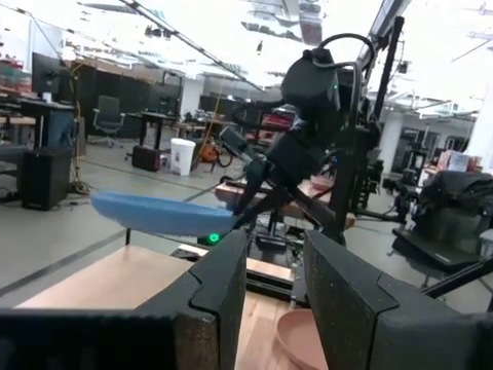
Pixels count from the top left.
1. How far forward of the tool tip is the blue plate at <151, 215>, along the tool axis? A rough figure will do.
25 cm
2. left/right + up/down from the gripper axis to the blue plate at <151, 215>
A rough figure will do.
left 12 cm, then down 10 cm
